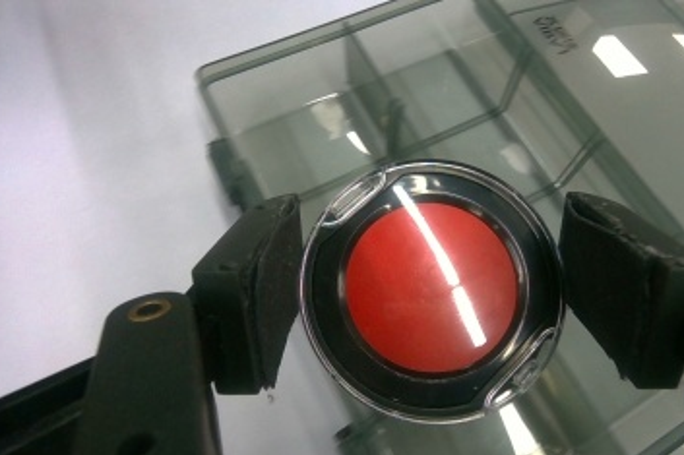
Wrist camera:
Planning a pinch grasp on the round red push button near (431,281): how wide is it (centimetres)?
Approximately 3.5 cm.
